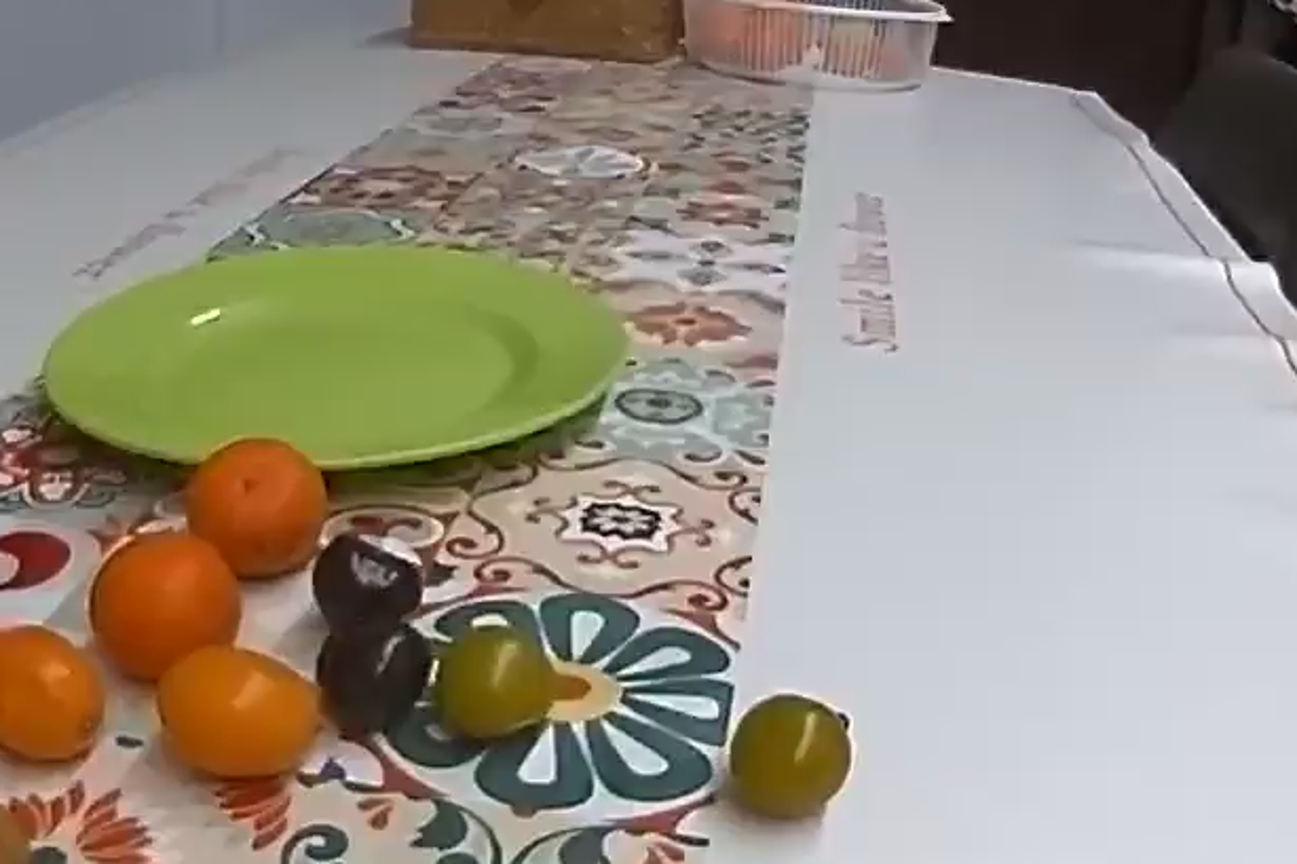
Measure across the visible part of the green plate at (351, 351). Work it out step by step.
Real span ≈ 21.7 cm
Edges: (42, 371), (627, 344)
Apparent span = √((627 − 42)² + (371 − 344)²) = 586 px
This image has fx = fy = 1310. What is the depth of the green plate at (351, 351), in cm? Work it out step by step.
Depth = focal length × real span ÷ apparent span = 1310 × 21.7 ÷ 586 = 48.5 cm
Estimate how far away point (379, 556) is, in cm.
34.1
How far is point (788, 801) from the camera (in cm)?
28.1
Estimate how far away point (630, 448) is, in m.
0.448
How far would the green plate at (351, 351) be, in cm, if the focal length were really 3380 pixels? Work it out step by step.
Depth = focal length × real span ÷ apparent span = 3380 × 21.7 ÷ 586 = 125.2 cm
